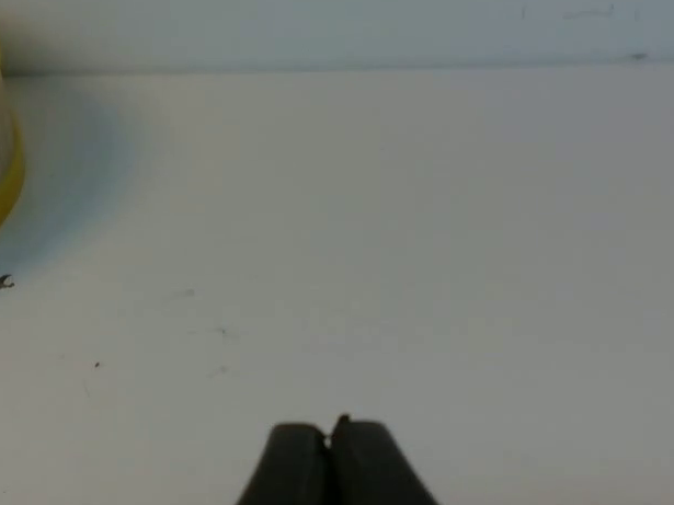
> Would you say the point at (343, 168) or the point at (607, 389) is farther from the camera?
point at (343, 168)
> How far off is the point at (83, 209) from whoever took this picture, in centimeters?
46.2
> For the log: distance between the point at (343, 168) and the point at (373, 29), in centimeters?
11.4
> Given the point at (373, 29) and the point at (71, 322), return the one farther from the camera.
point at (373, 29)
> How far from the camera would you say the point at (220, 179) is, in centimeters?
48.3
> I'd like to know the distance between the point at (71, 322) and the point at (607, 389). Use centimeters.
20.6
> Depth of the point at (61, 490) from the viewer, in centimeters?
32.3
